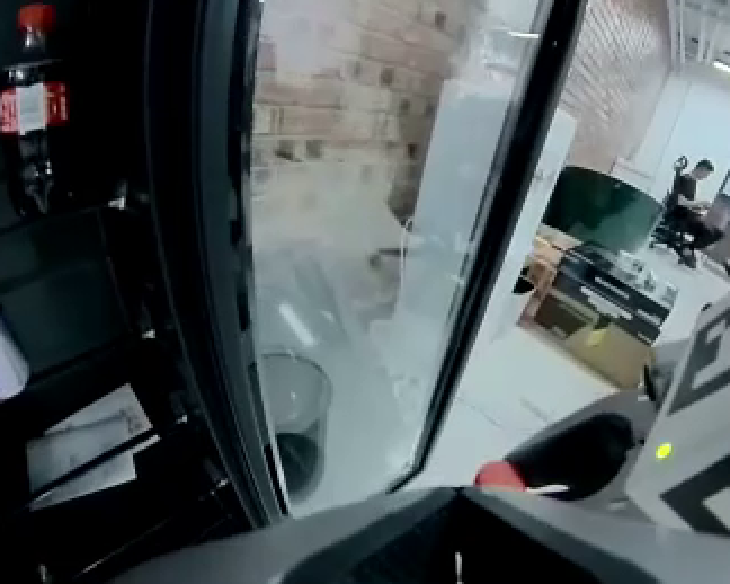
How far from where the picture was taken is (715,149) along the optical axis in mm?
2687

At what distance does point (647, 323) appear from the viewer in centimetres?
94.1

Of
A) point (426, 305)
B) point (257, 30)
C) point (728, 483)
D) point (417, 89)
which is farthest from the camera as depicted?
point (426, 305)

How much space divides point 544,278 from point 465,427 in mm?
713

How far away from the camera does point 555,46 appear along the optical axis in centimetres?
30.4

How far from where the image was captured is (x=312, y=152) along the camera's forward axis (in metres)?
0.26

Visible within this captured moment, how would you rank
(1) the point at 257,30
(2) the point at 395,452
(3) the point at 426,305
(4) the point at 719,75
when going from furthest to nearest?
1. (4) the point at 719,75
2. (2) the point at 395,452
3. (3) the point at 426,305
4. (1) the point at 257,30

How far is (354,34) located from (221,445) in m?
0.42

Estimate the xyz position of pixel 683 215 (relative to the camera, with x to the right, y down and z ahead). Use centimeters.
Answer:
(341.8, -96.4, 270.1)

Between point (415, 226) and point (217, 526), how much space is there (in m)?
0.62

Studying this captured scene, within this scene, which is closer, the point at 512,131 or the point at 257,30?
the point at 257,30

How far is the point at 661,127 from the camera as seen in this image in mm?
3069

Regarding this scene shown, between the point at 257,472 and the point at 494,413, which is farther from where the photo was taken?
the point at 494,413

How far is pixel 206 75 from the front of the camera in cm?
15.9

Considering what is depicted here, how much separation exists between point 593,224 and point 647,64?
1968 mm

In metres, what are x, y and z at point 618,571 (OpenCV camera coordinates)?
(0.045, 0.054, 0.040)

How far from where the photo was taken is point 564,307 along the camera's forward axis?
1.19 meters

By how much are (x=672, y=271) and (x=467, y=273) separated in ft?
10.88

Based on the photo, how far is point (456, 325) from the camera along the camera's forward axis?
0.51 metres

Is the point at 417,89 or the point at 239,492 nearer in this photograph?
the point at 417,89

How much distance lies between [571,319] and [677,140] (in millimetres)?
4098

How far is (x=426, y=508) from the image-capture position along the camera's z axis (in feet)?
0.28

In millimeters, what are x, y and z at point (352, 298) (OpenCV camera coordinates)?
(-14, 7, 375)
